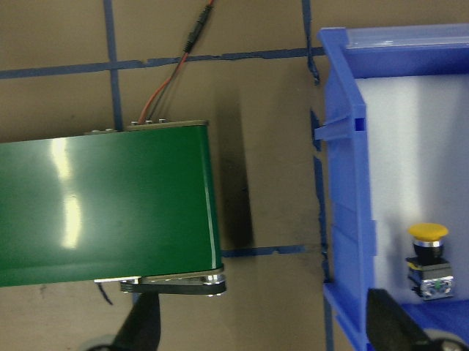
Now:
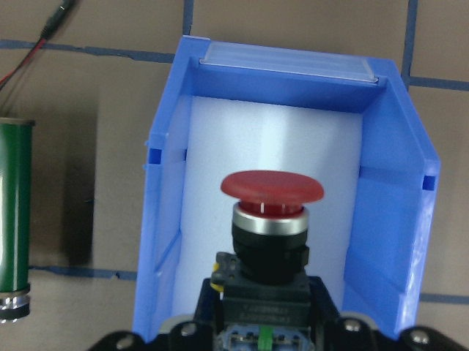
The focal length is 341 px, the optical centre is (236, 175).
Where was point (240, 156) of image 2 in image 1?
[380, 126]
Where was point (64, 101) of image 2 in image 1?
[210, 105]
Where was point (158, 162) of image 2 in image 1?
[362, 129]
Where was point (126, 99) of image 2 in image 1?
[264, 94]
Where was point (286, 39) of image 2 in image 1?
[396, 18]
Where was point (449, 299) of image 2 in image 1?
out of view
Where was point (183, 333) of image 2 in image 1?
on the gripper
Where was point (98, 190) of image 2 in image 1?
[250, 178]
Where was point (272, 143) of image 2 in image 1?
[407, 110]
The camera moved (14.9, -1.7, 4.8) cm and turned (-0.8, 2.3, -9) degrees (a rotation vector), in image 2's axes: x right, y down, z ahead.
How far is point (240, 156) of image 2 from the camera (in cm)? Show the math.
Same point in image 1: (380, 126)
Lens distortion: small
Corrected for the turn = (380, 126) rotated by (0.8, -2.3, 9) degrees = (371, 144)
Parallax in x = 371 - 240 = 131 px
Pixels from centre = 371 - 236 = 135 px
Depth = (focal length * move right - pixels from centre * move ahead) / parallax = (341 * 14.9 - 135 * 4.8) / 131 = (5080.9 - 648) / 131 = 4432.9 / 131 = 33.8 cm
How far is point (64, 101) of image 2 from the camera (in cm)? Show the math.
Same point in image 1: (210, 105)
Lens distortion: small
Corrected for the turn = (210, 105) rotated by (0.8, -2.3, 9) degrees = (208, 96)
Parallax in x = 208 - 64 = 144 px
Pixels from centre = 208 - 236 = -28 px
Depth = (focal length * move right - pixels from centre * move ahead) / parallax = (341 * 14.9 - (-28) * 4.8) / 144 = (5080.9 - (-134.4)) / 144 = 5215.3 / 144 = 36.2 cm
